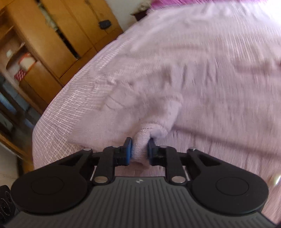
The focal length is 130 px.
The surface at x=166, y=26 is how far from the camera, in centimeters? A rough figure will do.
55 cm
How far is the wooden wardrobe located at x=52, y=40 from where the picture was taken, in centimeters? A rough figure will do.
130 cm
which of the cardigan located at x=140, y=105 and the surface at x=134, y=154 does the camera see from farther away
The cardigan located at x=140, y=105
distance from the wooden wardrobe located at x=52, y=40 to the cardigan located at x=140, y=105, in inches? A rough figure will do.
74 in
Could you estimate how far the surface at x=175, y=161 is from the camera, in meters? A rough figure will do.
0.08 m
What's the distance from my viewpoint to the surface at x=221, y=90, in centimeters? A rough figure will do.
18 cm
